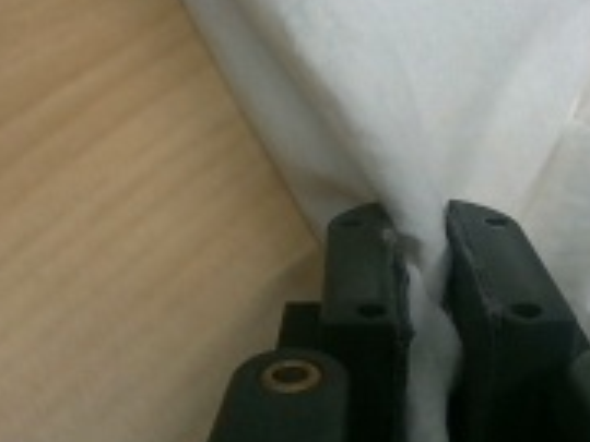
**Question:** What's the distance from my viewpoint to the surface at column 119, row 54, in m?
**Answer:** 0.148

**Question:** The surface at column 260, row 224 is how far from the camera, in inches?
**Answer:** 5.0

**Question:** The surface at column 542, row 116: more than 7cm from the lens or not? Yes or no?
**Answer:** yes

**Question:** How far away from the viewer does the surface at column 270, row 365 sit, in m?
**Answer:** 0.073

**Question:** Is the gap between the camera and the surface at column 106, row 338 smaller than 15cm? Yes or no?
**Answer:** yes

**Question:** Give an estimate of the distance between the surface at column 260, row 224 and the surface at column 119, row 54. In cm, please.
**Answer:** 5.0

